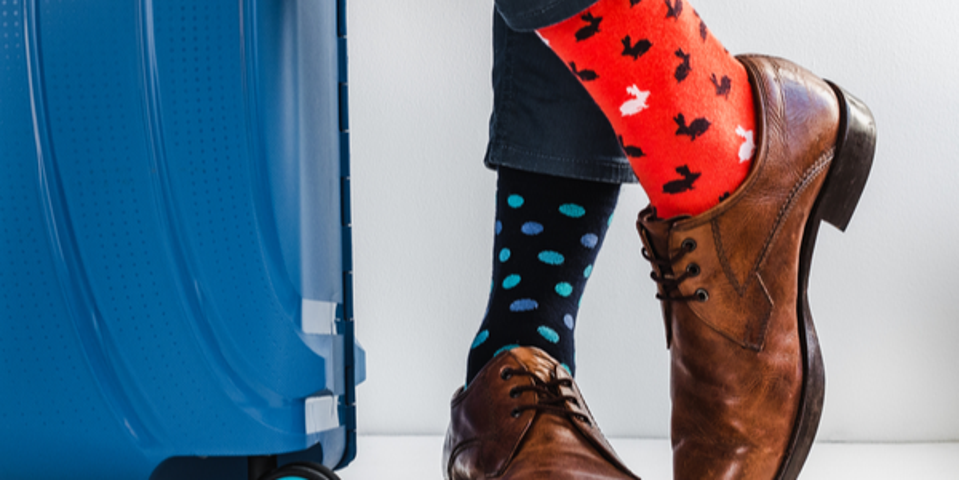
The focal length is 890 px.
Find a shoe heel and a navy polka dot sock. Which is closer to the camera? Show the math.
Shoe heel: at (849, 160), depth ≈ 54.9 cm
Navy polka dot sock: at (541, 263), depth ≈ 63.9 cm
Depths: 54.9 < 63.9
Closer to the camera: shoe heel
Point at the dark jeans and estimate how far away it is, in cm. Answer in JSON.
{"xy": [545, 108], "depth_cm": 65.0}
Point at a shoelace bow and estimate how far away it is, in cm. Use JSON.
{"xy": [545, 396], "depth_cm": 55.7}
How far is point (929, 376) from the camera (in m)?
0.870
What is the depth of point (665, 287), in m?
0.552
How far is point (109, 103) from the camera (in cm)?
55.1
